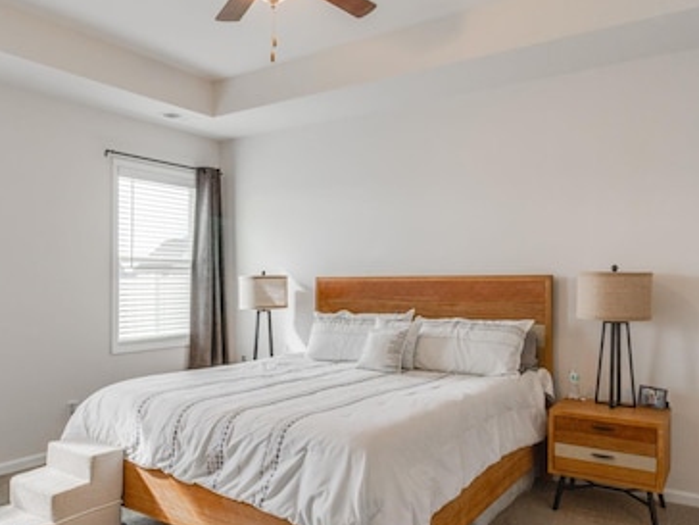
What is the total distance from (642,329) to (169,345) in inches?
151

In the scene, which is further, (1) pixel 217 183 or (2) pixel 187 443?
(1) pixel 217 183

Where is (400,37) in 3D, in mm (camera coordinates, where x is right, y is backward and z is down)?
(335, -3848, -1451)

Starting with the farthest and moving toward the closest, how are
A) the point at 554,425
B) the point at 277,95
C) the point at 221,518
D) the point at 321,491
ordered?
the point at 277,95, the point at 554,425, the point at 221,518, the point at 321,491

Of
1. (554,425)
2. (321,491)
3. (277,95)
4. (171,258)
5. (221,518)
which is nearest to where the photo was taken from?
(321,491)

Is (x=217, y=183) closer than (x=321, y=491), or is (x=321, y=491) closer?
(x=321, y=491)

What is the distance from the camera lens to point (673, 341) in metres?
3.38

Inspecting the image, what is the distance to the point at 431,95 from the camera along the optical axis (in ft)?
14.1

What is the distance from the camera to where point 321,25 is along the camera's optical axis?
3.75 m

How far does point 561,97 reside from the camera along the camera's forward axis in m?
3.84

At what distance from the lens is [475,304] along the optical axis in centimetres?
403

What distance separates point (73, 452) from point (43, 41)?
8.36 feet

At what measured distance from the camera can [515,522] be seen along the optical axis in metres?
3.04

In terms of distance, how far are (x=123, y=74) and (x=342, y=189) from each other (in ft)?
5.98

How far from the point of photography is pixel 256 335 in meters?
5.21

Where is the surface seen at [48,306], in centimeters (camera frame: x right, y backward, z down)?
(-222, -430, 34)

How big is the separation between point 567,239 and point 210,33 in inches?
107

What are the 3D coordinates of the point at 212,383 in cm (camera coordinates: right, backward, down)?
(-75, -312, 67)

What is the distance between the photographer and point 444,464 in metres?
2.34

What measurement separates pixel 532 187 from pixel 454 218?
2.01 ft

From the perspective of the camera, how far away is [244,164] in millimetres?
5551

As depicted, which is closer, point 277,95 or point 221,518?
point 221,518

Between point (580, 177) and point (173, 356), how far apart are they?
146 inches
